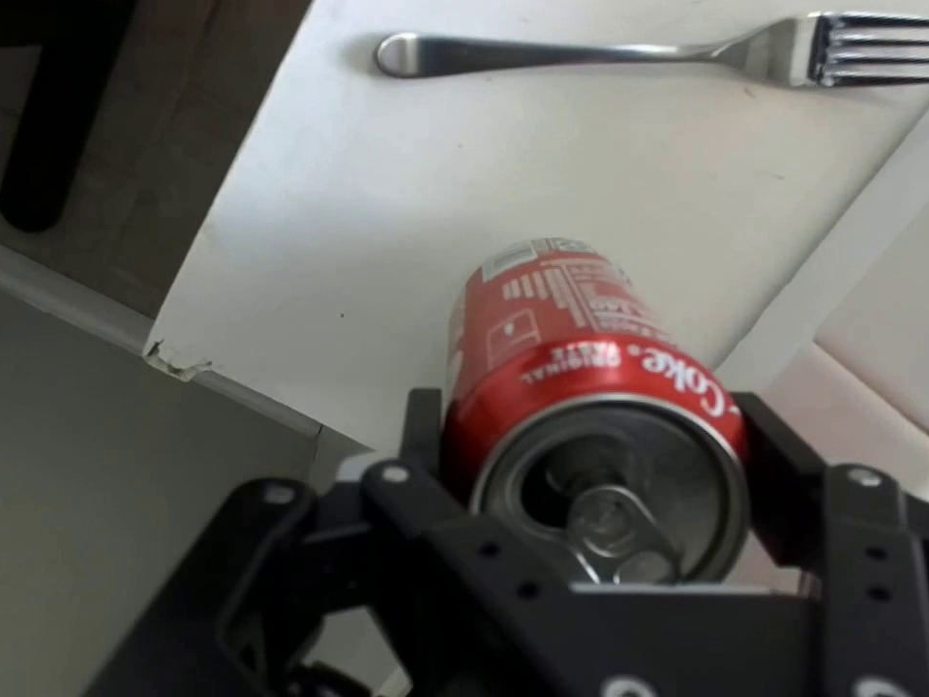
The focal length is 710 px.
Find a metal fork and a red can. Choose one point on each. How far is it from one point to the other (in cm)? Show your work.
Metal fork: at (807, 51), depth ≈ 21.8 cm
Red can: at (596, 427), depth ≈ 12.9 cm
Difference in the image plane ≈ 13.5 cm
Depth difference = 21.8 - 12.9 = 8.9 cm
Straight-line distance = sqrt(difference in the image plane^2 + depth difference^2) = sqrt(13.5^2 + 8.9^2) = 16.2 cm
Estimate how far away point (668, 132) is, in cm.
23.4
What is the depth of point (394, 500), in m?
0.113
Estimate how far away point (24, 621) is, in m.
0.655
